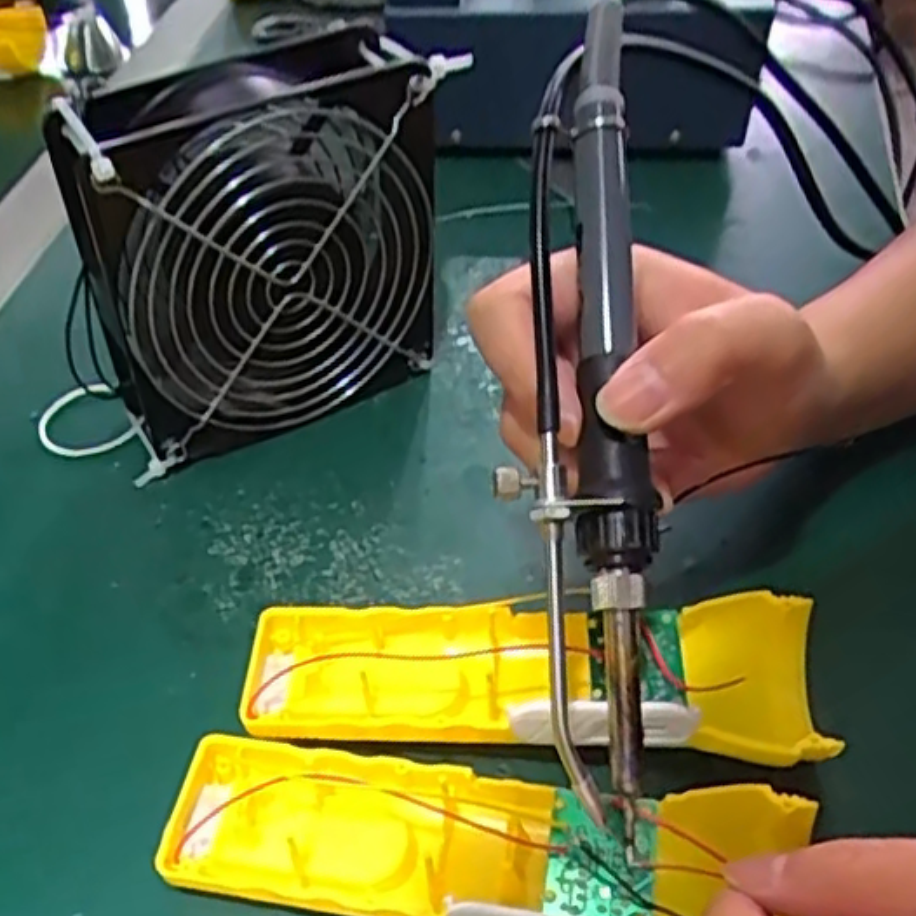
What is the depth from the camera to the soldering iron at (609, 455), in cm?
24.3
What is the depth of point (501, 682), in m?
0.270
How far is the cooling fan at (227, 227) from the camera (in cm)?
34.5
